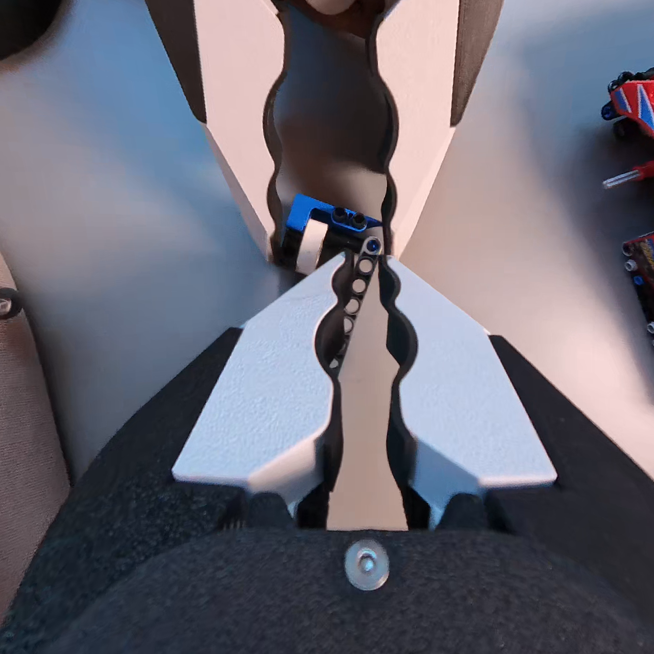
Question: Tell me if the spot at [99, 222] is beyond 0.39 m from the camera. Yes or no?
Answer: no

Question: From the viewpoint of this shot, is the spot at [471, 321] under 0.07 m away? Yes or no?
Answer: no

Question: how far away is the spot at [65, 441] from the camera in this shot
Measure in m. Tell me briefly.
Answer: Along the camera's viewing axis, the spot at [65, 441] is 0.195 m out.

